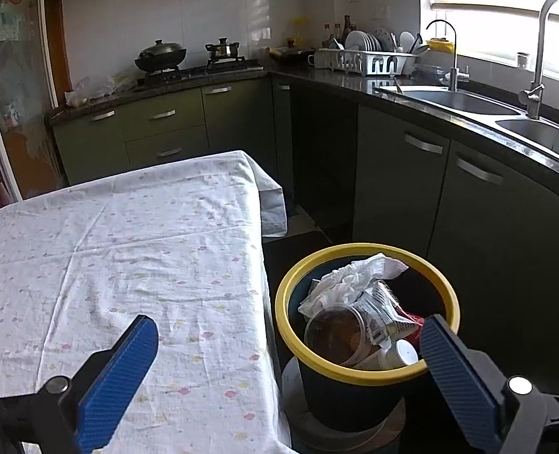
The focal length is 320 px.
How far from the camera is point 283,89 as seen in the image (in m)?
1.48

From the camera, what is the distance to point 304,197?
1.61 metres

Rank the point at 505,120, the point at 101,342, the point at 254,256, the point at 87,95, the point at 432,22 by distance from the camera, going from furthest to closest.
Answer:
the point at 87,95, the point at 432,22, the point at 505,120, the point at 254,256, the point at 101,342

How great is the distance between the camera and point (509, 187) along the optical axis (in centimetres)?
48.8

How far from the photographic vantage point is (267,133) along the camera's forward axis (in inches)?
68.80

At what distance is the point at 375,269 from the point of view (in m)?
0.39

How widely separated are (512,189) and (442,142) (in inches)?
8.27

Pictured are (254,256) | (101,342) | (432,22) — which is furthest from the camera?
(432,22)

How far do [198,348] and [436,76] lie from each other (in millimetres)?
1292

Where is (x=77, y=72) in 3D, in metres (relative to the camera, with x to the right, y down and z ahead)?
(-1.332, -1.016, 1.598)

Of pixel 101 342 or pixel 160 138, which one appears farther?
pixel 160 138

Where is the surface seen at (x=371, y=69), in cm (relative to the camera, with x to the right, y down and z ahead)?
(38.3, -66.3, 118.1)

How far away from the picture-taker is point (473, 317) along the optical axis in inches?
25.65

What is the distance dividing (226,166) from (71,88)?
1.83m

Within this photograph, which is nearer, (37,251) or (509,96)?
(37,251)

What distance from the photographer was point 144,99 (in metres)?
1.45

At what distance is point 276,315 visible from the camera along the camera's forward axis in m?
0.36

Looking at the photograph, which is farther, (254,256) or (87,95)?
(87,95)

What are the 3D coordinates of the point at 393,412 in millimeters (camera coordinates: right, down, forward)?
(224, 366, 520)

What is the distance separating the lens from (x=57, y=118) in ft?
4.29

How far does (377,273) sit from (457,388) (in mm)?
328

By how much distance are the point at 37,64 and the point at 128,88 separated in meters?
0.61

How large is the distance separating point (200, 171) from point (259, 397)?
0.46 m
